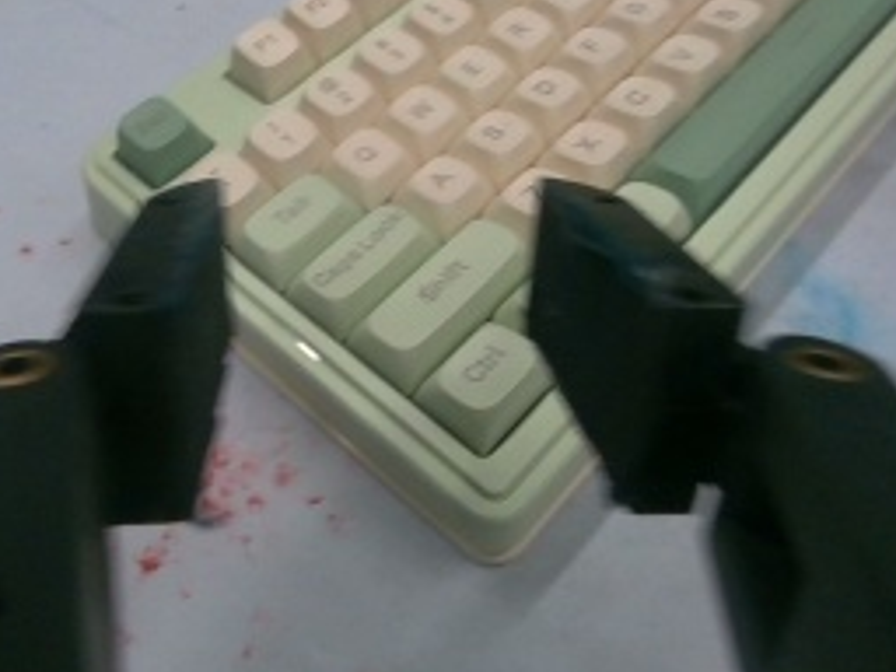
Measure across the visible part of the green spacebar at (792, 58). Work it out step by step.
Real size ≈ 1.7 cm
Edges: (769, 35), (821, 87)
Apparent size = sqrt((821 - 769)^2 + (87 - 35)^2) = 74 px
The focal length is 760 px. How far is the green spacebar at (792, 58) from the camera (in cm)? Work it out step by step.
Depth = focal length * real size / apparent size = 760 * 1.7 / 74 = 17.5 cm
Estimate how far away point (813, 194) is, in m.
0.174
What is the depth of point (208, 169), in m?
0.179
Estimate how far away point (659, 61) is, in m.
0.181
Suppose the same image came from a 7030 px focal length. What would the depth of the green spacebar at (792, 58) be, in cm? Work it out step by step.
Depth = focal length * real size / apparent size = 7030 * 1.7 / 74 = 161.5 cm
